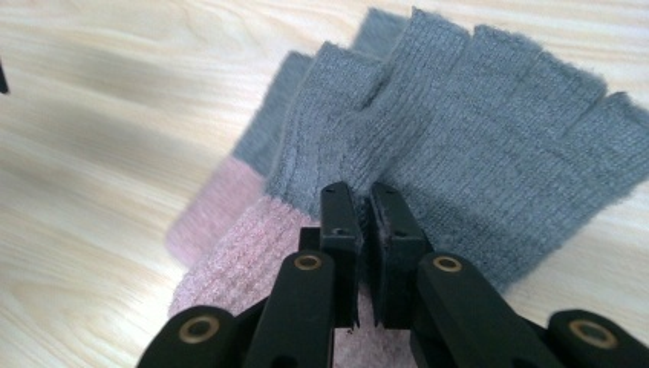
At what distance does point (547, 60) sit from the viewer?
0.311 feet

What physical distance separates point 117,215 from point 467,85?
0.595ft

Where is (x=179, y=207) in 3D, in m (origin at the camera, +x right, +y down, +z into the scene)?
(-0.075, 0.012, 0.174)

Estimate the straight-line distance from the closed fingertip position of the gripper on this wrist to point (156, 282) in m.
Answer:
0.116

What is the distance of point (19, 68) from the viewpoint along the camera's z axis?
0.222 m

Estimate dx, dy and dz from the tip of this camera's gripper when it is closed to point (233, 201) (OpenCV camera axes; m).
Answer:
(-0.053, 0.002, 0.050)

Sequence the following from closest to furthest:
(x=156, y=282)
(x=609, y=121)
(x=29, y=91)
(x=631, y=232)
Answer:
1. (x=609, y=121)
2. (x=631, y=232)
3. (x=156, y=282)
4. (x=29, y=91)

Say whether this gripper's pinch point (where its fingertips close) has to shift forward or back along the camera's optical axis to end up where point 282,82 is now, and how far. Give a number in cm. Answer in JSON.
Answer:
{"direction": "forward", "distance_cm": 5.8}

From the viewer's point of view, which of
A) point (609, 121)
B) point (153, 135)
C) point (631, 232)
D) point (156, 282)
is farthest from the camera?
point (153, 135)

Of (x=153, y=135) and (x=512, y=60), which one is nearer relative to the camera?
(x=512, y=60)

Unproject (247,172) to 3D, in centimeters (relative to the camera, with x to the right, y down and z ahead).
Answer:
(-3.7, -0.6, 16.1)

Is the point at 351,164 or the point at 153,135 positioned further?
the point at 153,135

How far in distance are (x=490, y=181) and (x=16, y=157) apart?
0.263m

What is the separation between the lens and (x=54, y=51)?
0.219 meters

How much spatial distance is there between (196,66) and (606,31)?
0.207 m

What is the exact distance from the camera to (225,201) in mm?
165

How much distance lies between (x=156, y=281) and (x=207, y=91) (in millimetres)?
105

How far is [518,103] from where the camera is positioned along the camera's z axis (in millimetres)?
95

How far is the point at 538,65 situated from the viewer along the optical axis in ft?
0.312

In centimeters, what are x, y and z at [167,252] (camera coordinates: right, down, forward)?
(-8.0, 3.5, 16.9)

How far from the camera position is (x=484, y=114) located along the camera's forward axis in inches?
3.77

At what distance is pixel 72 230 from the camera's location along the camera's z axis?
0.183 m

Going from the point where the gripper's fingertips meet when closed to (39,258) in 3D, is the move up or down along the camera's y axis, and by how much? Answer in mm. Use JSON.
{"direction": "down", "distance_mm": 35}

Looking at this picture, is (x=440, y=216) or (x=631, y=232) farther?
(x=631, y=232)

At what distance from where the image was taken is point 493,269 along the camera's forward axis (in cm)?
9.4
